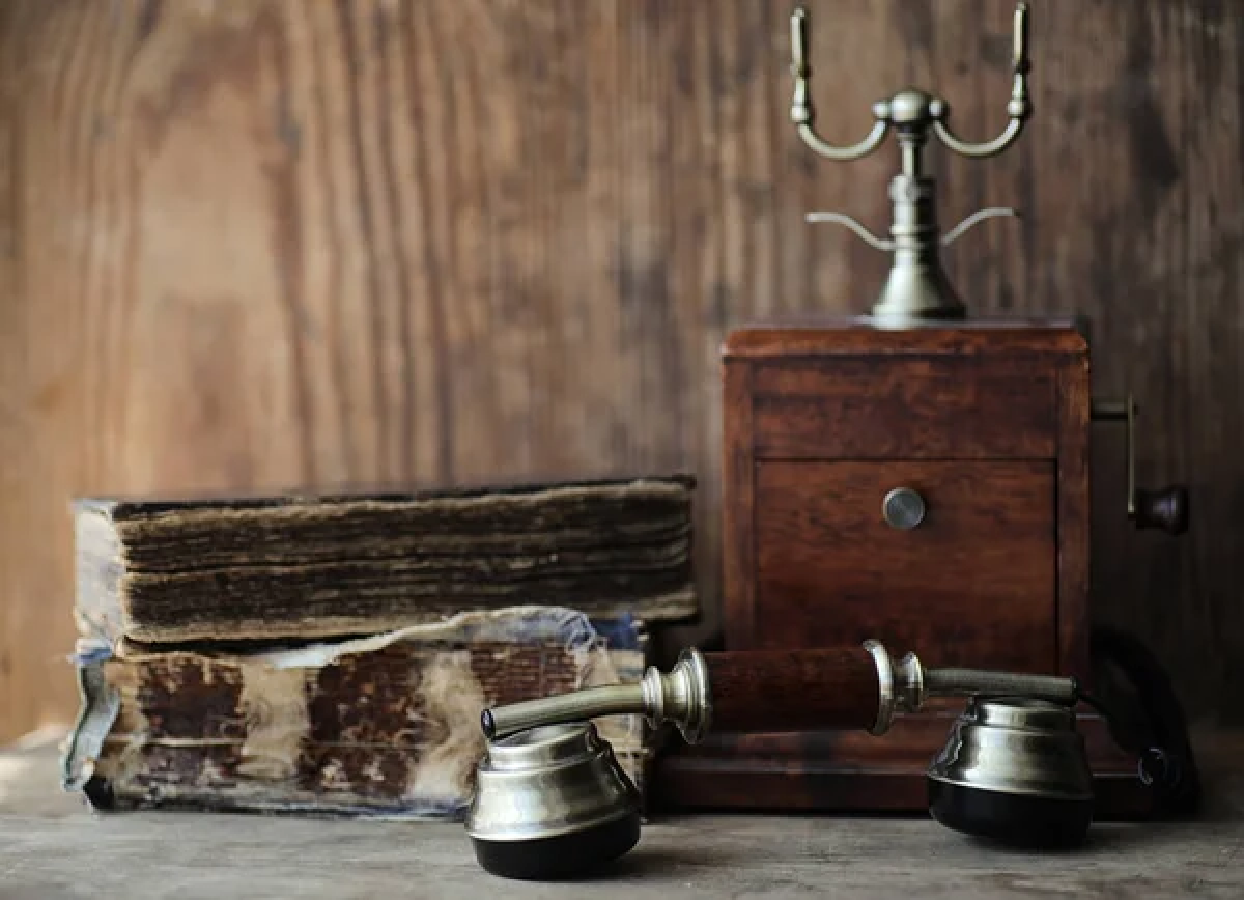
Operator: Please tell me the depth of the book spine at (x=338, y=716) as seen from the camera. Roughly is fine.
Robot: 109 cm from the camera.
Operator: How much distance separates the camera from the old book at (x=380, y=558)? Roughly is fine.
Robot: It's about 111 cm away.
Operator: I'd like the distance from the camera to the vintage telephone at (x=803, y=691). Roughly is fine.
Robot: Roughly 101 cm from the viewpoint.
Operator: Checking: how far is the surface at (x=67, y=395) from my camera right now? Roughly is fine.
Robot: 136 cm from the camera.
